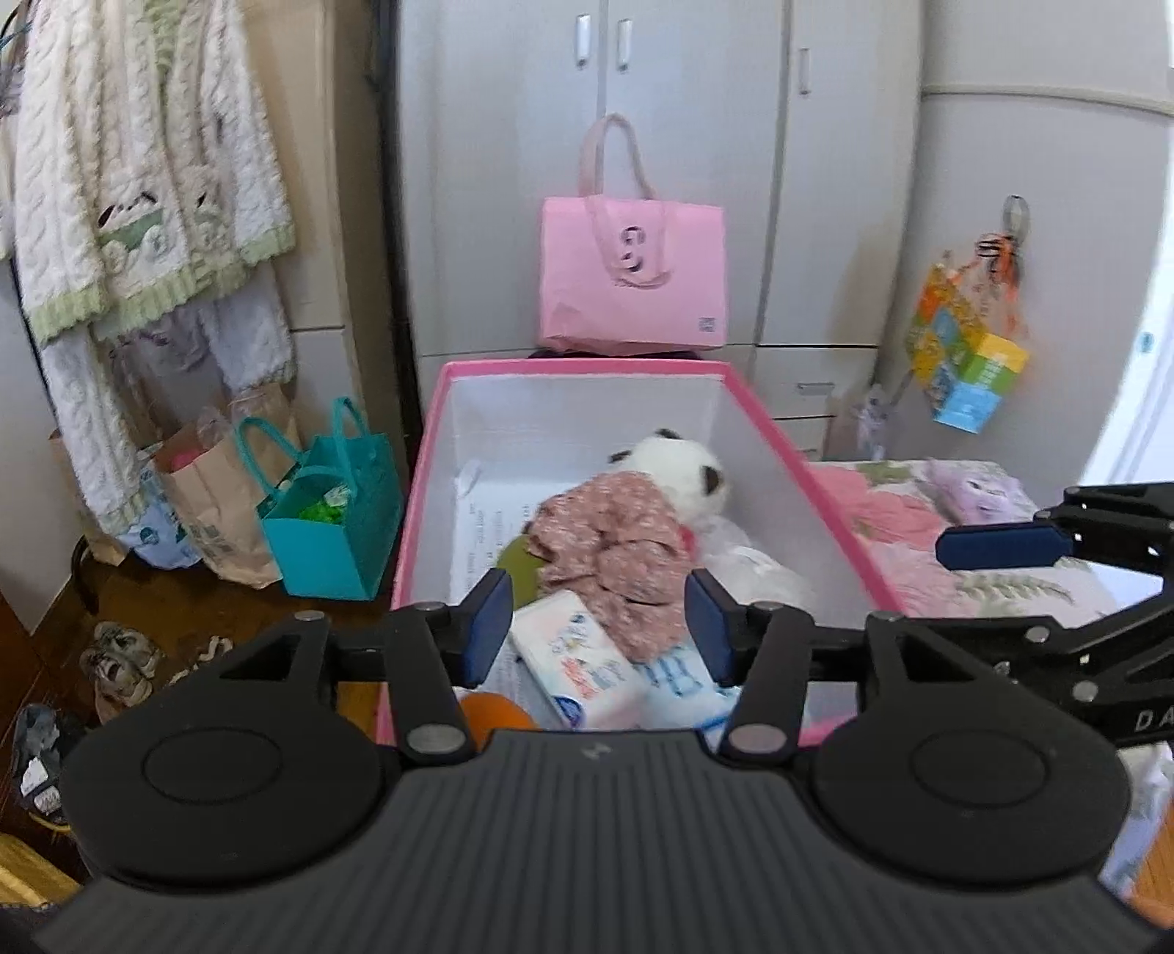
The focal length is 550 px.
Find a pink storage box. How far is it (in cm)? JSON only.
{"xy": [761, 489], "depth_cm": 33.2}
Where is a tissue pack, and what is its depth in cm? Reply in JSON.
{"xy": [573, 654], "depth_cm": 25.7}
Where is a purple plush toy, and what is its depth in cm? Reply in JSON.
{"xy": [976, 487], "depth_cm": 39.4}
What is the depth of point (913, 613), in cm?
32.9
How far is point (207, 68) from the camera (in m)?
0.56
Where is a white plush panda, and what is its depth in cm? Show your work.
Position in the image: (676, 469)
Opposite edges: (636, 444), (724, 507)
Size in pixels = √((724 - 636)² + (507 - 444)²) = 108 px
True size ≈ 7.2 cm
Distance from the camera = focal length · true size / size in pixels = 550 · 7.2 / 108 = 36.7 cm
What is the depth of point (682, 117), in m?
0.83
